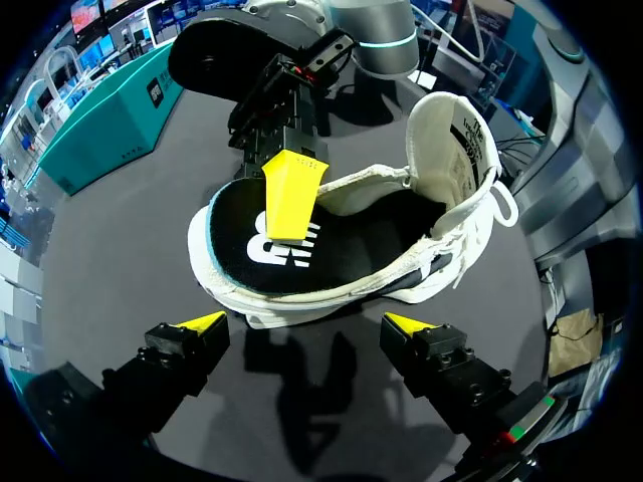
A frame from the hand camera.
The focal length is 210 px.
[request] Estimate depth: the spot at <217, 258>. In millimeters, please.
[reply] 83 mm.
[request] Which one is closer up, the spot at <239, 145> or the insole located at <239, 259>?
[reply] The insole located at <239, 259>.
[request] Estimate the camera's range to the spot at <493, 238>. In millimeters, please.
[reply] 229 mm.
